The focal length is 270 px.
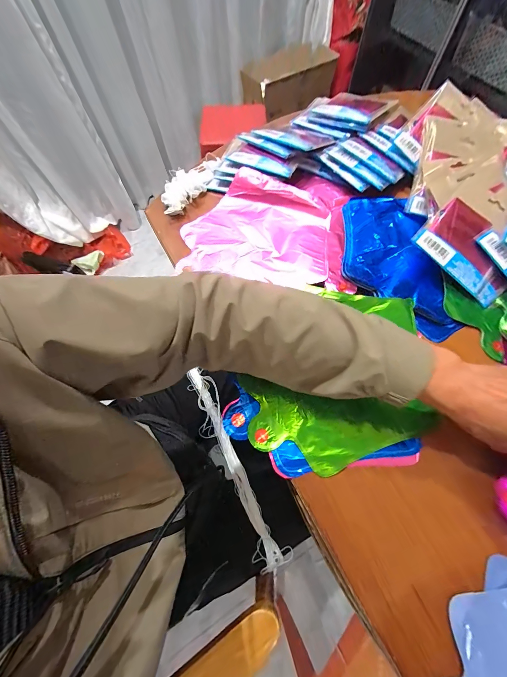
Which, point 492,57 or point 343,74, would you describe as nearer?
point 492,57

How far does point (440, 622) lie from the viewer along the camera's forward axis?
0.241m

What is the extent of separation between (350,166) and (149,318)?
45.0 cm

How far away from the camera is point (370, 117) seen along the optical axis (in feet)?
1.606

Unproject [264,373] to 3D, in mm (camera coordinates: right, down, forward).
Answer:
(12, 37, 285)

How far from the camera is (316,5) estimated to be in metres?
1.438

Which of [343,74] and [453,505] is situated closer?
[453,505]

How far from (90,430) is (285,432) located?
0.198 meters

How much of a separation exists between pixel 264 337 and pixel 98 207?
158.4 cm

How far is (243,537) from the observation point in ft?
1.601

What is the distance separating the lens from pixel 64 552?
0.604 ft

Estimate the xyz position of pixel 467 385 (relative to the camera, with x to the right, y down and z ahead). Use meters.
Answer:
(0.196, 0.043, 0.244)

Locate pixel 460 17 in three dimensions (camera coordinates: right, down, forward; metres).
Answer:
(0.798, -1.237, 1.031)

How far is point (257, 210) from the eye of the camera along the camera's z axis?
445 millimetres

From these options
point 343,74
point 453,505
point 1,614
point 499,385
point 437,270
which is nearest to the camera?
point 1,614

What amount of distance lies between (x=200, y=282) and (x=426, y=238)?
1.100 feet

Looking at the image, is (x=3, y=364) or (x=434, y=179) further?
(x=434, y=179)

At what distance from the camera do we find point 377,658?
482 millimetres

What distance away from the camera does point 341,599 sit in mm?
886

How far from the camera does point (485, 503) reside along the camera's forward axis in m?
0.295

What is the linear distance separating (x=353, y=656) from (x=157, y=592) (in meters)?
0.520

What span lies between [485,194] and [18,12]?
1.285 m

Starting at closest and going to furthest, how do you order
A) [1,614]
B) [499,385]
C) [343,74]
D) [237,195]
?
[1,614] → [499,385] → [237,195] → [343,74]
